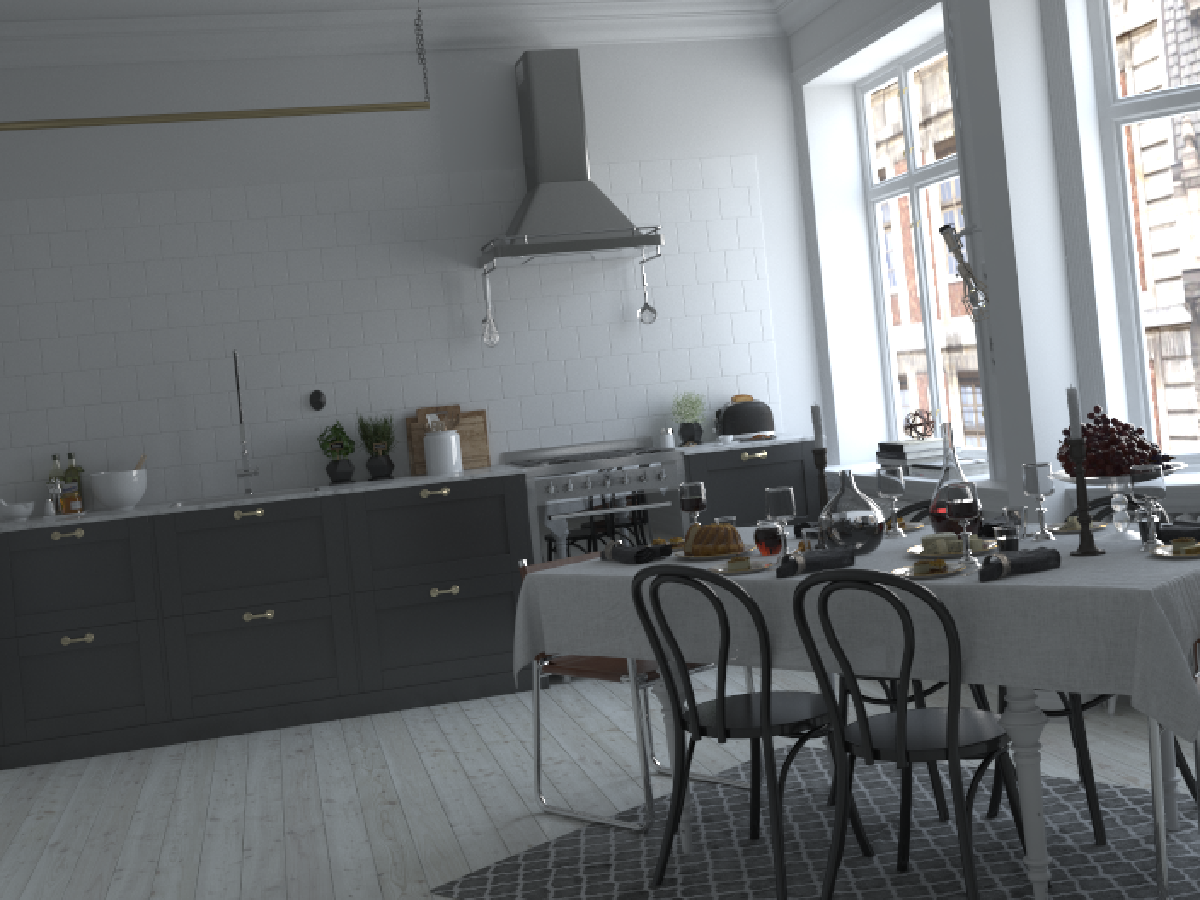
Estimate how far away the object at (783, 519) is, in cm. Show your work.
Endpoints: (776, 486), (785, 553)
Physical size: about 19.4 cm
Size in the image = sqrt((785 - 776)^2 + (553 - 486)^2) = 68 px
Focal length: about 1510 px
Distance from the camera = focal length * physical size / size in the image = 1510 * 19.4 / 68 = 430.8 cm
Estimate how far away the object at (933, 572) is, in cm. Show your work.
Endpoints: (891, 572), (964, 570)
Physical size: about 18.5 cm
Size in the image = sqrt((964 - 891)^2 + (572 - 570)^2) = 73 px
Distance from the camera = focal length * physical size / size in the image = 1510 * 18.5 / 73 = 382.7 cm
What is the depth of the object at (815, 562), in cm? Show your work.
Endpoints: (776, 566), (855, 553)
Physical size: about 21.5 cm
Size in the image = sqrt((855 - 776)^2 + (566 - 553)^2) = 80 px
Distance from the camera = focal length * physical size / size in the image = 1510 * 21.5 / 80 = 405.8 cm
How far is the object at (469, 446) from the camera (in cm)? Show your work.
Endpoints: (408, 442), (489, 442)
Physical size: about 40.5 cm
Size in the image = 489 - 408 = 81 px
Distance from the camera = focal length * physical size / size in the image = 1510 * 40.5 / 81 = 755.0 cm
